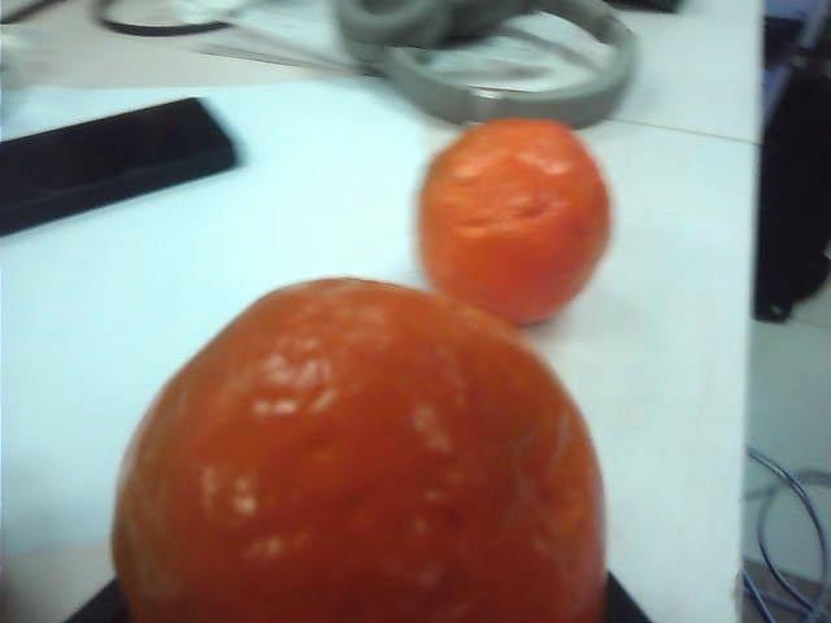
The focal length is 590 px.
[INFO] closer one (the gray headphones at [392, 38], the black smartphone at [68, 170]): the black smartphone
